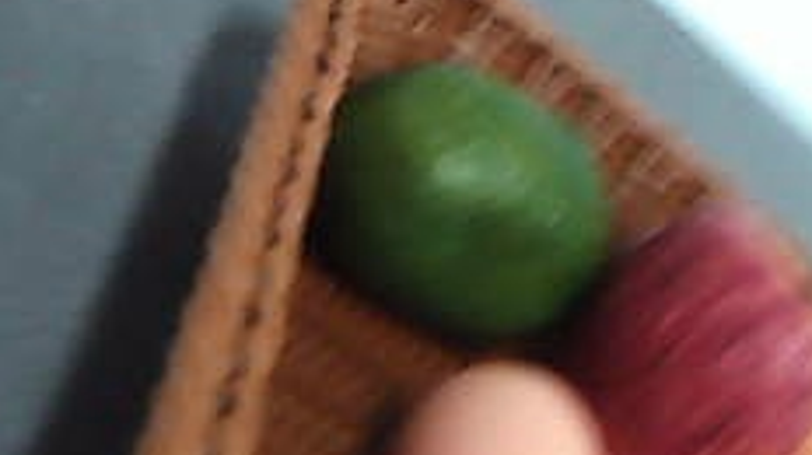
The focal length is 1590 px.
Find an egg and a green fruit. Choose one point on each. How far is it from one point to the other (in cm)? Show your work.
Egg: pixel (498, 446), depth ≈ 30.7 cm
Green fruit: pixel (460, 208), depth ≈ 34.8 cm
Offset across the image ≈ 4.7 cm
Depth offset = 34.8 - 30.7 = 4.1 cm
Total distance = √(offset across the image² + depth offset²) = √(4.7² + 4.1²) = 6.2 cm
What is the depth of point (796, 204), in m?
0.71
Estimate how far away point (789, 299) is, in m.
0.37
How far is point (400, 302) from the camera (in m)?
0.36
